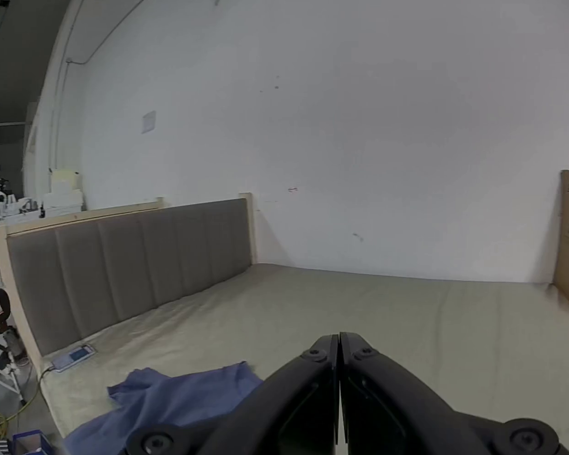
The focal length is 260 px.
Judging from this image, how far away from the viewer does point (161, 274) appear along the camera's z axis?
0.941 m

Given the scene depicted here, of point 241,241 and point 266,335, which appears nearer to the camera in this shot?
point 266,335

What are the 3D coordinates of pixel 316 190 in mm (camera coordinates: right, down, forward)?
(149, -177, 1224)

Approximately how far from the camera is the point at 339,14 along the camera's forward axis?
1.009 meters

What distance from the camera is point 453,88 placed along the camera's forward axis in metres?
0.813

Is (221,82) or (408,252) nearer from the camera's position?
(408,252)

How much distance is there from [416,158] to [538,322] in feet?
2.574

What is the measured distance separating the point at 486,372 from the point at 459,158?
822mm

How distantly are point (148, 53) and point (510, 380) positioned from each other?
304.2 centimetres

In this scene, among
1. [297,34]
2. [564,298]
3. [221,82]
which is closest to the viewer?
[564,298]

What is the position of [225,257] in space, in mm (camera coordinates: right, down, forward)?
(-288, 141, 1242)

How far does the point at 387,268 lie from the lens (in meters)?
1.097

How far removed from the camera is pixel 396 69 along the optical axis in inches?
36.50

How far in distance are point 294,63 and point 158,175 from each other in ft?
4.262

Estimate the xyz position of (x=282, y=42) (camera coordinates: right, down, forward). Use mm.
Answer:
(-63, -1001, 1195)

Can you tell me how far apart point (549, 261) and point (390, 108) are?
0.994 metres

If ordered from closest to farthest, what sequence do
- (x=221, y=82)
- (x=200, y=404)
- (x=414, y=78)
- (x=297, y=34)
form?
1. (x=200, y=404)
2. (x=414, y=78)
3. (x=297, y=34)
4. (x=221, y=82)

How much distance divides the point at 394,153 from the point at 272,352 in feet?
2.927

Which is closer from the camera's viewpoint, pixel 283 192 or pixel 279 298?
pixel 279 298

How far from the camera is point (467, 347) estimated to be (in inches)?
19.38

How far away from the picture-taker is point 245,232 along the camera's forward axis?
1.387 metres

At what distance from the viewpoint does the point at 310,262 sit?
130.2cm

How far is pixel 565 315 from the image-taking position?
451 millimetres
